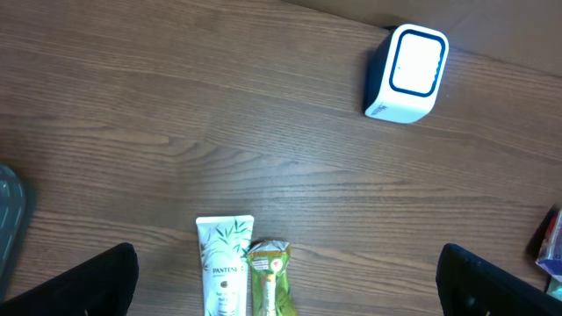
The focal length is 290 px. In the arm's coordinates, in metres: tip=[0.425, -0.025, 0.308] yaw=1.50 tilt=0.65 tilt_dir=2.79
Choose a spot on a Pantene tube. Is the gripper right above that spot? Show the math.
Pantene tube: pixel (225, 232)
Going straight down, the gripper lands at: (234, 218)
Offset right in the picture: about -0.013 m
Offset up in the picture: about -0.018 m
Picture right, in the arm's axes = (cos(yaw), sin(yaw)) = (cos(1.50), sin(1.50)) = (0.071, 0.997)
Picture up, in the arm's axes = (-sin(yaw), cos(yaw)) = (-0.997, 0.071)
Move = offset right * picture right + offset up * picture up = -0.013 * (0.071, 0.997) + (-0.018) * (-0.997, 0.071) = (0.017, -0.014) m
New position = tip + move = (0.425, -0.025) + (0.017, -0.014) = (0.442, -0.039) m
Distance to move = sqrt(0.017^2 + (-0.014)^2) = 0.022 m
Lined up (within 0.02 m)? 0.022 >= 0.02, so no
